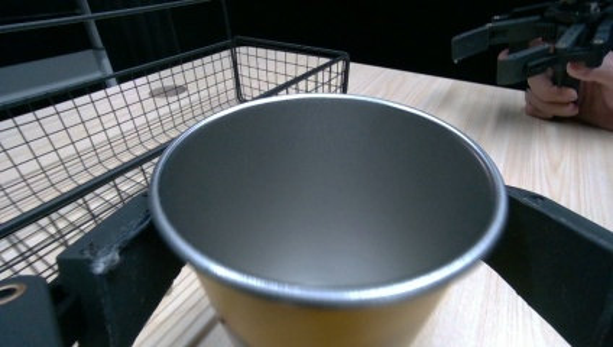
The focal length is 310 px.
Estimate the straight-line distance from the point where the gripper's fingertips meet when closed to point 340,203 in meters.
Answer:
0.016

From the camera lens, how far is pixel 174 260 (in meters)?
0.079

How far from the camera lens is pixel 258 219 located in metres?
0.121

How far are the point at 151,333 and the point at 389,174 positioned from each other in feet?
0.458

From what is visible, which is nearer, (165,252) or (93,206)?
(165,252)

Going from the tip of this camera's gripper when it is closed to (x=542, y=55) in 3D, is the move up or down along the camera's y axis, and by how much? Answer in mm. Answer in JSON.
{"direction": "up", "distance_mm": 105}

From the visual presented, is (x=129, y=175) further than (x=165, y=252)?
Yes

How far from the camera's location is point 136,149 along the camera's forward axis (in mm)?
302

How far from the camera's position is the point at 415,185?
0.107m

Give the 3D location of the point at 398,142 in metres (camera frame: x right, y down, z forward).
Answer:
(0.033, -0.011, 0.111)

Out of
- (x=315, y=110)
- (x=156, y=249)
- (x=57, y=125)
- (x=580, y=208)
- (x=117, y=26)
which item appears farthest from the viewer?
(x=117, y=26)

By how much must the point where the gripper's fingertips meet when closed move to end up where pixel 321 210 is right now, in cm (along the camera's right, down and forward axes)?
(-0.4, 0.9, 1.7)

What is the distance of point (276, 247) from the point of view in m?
0.130

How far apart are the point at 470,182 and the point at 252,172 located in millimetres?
71

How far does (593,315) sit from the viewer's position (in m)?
0.063

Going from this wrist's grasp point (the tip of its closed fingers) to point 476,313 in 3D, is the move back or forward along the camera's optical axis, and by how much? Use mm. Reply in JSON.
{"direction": "forward", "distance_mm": 49}

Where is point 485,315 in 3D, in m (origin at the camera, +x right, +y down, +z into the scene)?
(0.093, 0.074, 0.161)

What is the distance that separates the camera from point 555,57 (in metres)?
0.258

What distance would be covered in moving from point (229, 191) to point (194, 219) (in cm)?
2.9

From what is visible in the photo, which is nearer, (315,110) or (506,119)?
(315,110)

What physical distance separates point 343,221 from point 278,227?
0.027 meters

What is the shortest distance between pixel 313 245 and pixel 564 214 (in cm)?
8.8

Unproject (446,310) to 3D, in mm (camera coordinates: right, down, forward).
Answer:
(74, 72, 163)

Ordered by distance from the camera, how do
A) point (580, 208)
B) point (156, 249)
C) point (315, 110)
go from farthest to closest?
point (580, 208)
point (315, 110)
point (156, 249)

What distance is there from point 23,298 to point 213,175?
0.056 meters

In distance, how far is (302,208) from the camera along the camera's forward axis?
0.129 metres

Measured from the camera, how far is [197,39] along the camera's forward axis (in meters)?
1.453
